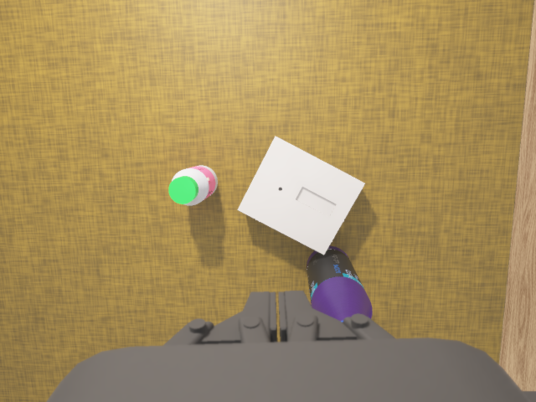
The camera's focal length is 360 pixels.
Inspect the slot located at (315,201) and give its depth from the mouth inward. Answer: 0.4 centimeters.
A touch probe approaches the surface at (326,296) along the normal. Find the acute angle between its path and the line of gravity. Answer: 66°.
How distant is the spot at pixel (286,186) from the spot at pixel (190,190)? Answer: 11.0 centimeters.
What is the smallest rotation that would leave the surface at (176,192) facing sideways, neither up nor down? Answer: 90°.
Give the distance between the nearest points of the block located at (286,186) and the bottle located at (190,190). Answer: 4.0 centimeters.
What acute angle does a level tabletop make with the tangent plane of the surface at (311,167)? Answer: 0°.
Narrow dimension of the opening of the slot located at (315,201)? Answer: 1.8 centimeters.
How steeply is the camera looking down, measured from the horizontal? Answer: 80°.
